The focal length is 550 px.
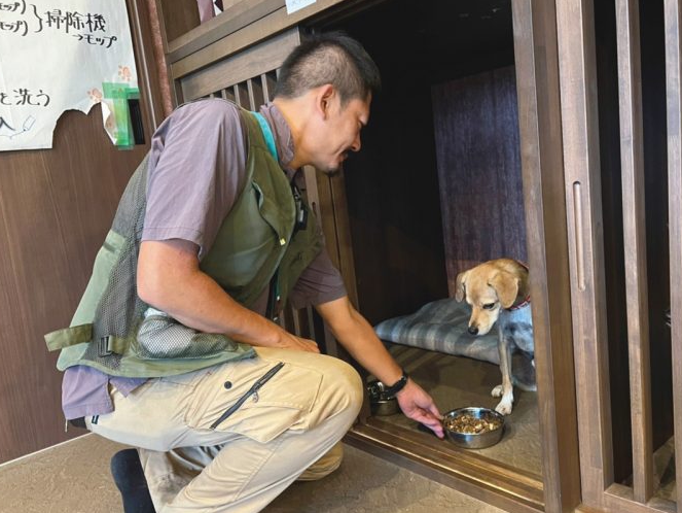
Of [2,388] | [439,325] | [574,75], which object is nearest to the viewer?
[574,75]

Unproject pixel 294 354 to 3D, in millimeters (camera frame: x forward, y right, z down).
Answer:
(1258, -107, 227)

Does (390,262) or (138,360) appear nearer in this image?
(138,360)

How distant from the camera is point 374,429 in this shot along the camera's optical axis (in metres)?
1.81

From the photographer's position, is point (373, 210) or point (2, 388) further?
point (373, 210)

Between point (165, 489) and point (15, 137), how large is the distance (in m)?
1.32

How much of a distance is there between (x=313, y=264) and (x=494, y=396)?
0.94m

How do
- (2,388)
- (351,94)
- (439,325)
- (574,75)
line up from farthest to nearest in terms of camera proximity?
1. (439,325)
2. (2,388)
3. (351,94)
4. (574,75)

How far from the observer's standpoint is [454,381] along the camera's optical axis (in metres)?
2.22

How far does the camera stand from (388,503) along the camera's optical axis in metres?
1.47

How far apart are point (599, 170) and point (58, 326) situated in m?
1.86

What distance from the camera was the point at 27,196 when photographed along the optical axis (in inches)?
76.3

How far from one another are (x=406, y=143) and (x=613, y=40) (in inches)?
62.7

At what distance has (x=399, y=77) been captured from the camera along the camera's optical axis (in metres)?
2.60

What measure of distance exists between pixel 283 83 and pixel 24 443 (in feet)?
5.27

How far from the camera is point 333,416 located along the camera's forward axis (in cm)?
123

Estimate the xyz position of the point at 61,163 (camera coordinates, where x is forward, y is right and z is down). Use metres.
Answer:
(2.00, -1.02, -0.34)

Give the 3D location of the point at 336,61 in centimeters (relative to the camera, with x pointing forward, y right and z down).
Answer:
(130, -1, -46)

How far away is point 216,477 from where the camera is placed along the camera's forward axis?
120cm

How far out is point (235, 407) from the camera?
117 cm

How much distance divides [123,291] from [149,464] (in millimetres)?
509

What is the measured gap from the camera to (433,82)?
9.47 ft

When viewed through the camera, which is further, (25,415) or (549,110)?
(25,415)
